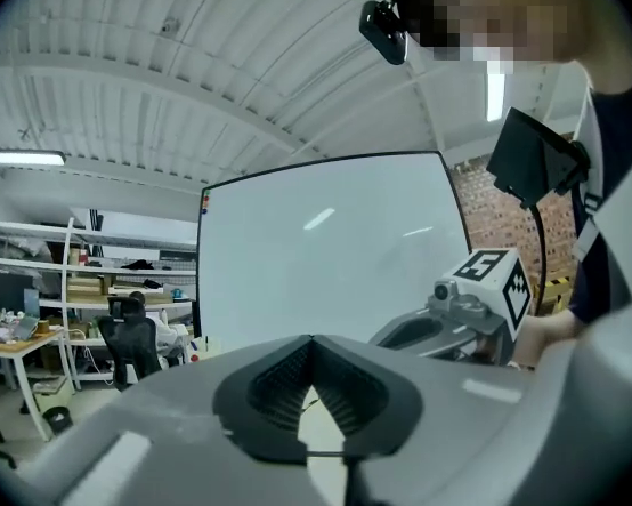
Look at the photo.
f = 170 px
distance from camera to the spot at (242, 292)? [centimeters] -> 65.3cm.
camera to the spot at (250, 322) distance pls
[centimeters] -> 63.3cm.
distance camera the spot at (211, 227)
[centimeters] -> 71.2cm.
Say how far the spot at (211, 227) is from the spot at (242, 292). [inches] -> 13.3in.
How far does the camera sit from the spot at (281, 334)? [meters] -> 0.611m.
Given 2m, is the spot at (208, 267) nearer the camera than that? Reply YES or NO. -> YES.
